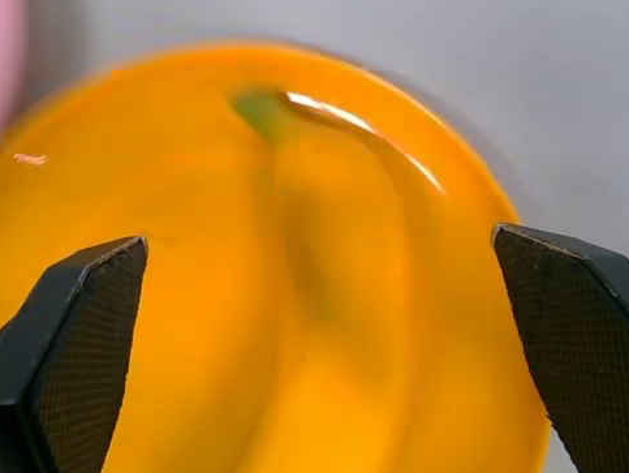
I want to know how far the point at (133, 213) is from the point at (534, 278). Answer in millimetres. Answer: Approximately 134 millimetres
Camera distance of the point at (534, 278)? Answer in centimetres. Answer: Approximately 9.0 centimetres
